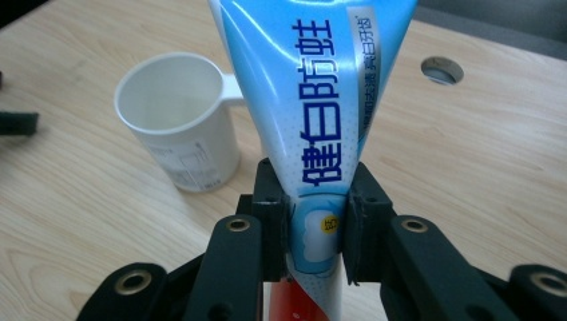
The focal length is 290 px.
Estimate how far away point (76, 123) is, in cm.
31.3
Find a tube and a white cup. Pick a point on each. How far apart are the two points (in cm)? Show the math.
Tube: pixel (312, 48), depth ≈ 7.4 cm
White cup: pixel (175, 95), depth ≈ 23.8 cm
Difference across the image ≈ 9.8 cm
Depth difference = 23.8 - 7.4 = 16.4 cm
Total distance = √(difference across the image² + depth difference²) = √(9.8² + 16.4²) = 19.1 cm
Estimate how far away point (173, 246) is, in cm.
23.9
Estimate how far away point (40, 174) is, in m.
0.279
